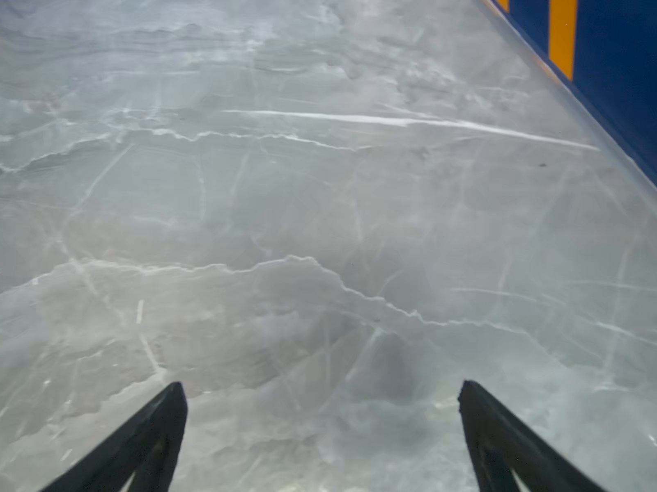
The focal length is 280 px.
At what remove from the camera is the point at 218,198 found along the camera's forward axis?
16.7 centimetres

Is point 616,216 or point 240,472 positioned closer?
point 240,472

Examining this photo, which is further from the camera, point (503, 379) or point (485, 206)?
point (485, 206)

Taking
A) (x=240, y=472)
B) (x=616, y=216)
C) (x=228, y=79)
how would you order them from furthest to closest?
(x=228, y=79) > (x=616, y=216) > (x=240, y=472)

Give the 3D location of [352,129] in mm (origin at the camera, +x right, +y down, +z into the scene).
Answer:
(15, -70, 175)

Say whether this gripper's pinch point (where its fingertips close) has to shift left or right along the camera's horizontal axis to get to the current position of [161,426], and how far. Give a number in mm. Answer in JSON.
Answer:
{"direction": "left", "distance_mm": 45}

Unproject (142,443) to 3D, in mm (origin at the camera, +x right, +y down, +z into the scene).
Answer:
(-49, 49, 73)

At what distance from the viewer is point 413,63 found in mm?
185

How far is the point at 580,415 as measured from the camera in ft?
0.44

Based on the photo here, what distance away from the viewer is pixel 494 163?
16.5 cm

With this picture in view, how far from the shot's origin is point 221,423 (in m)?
0.14

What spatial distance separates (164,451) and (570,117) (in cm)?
25.2

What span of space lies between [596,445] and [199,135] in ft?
0.85

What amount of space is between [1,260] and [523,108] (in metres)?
0.33

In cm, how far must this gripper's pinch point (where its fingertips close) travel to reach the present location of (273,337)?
5.8

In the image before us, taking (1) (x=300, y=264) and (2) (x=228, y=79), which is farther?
(2) (x=228, y=79)

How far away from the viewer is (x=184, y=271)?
15.8 centimetres

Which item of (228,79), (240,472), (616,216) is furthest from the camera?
(228,79)

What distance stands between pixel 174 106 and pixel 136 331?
0.14 meters

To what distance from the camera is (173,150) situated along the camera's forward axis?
0.18 meters

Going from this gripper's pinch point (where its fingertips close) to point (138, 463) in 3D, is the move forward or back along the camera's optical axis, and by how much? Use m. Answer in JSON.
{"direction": "back", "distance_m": 0.024}

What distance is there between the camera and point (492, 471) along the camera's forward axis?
82mm

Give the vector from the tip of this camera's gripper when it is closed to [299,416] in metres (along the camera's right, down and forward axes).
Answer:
(-0.011, 0.031, 0.043)

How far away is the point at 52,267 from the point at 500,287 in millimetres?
256

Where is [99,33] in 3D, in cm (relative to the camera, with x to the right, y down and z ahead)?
(-17.7, -15.5, 20.6)

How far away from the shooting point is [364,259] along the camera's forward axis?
155mm

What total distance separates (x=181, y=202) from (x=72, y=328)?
0.289 feet
